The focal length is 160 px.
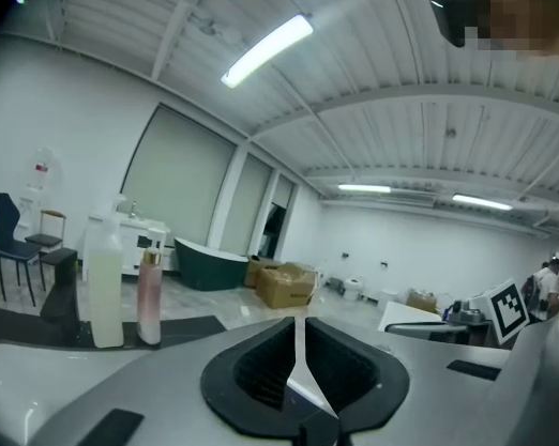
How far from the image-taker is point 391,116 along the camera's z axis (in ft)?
5.416

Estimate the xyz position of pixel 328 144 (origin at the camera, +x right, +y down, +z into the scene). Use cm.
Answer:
(86.9, -146.9, 281.1)

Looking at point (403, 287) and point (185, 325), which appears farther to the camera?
point (403, 287)

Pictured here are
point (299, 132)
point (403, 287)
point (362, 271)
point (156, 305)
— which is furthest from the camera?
point (362, 271)

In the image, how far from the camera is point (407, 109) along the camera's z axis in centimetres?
143.3

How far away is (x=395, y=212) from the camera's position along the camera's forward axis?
3.782 m

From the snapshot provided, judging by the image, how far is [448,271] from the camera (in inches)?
100.04

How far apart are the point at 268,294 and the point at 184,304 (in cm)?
117.9

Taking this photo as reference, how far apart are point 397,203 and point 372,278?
2.082 m

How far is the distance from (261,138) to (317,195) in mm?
2535

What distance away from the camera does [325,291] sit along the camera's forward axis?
12.373 feet

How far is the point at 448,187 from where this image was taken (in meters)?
2.293

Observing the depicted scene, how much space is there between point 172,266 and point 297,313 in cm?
207.2

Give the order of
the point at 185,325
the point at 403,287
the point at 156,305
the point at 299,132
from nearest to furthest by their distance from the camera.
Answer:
the point at 156,305 → the point at 185,325 → the point at 299,132 → the point at 403,287

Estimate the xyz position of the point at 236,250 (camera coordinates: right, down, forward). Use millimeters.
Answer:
(-928, 581, 3405)

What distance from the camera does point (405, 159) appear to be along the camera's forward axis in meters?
2.300

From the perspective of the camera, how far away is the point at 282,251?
4.139 m

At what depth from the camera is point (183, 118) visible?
7.824 feet

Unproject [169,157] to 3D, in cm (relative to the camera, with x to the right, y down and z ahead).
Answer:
(-177.5, -107.1, 236.0)

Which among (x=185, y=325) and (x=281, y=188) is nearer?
(x=185, y=325)

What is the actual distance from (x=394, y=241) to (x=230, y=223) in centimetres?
402.5

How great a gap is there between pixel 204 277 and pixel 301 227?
9.867 feet

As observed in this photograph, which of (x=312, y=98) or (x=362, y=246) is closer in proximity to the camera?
(x=312, y=98)
